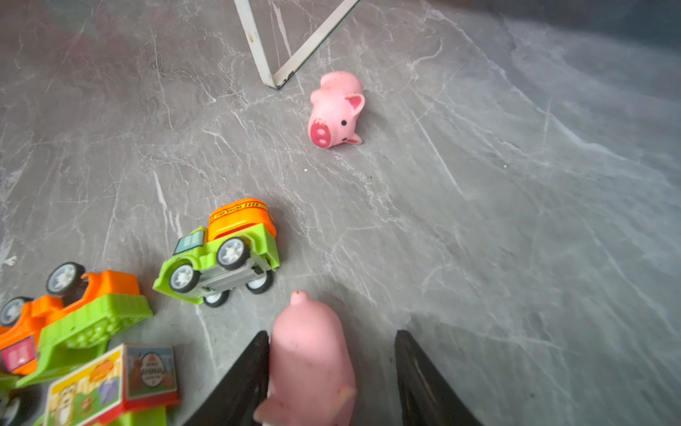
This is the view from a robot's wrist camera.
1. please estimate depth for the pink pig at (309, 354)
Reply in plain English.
It's roughly 8.3 cm from the lens.
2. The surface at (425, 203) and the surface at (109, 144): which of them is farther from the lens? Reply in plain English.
The surface at (109, 144) is deeper.
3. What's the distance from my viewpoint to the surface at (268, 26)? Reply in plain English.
Roughly 22.2 cm.
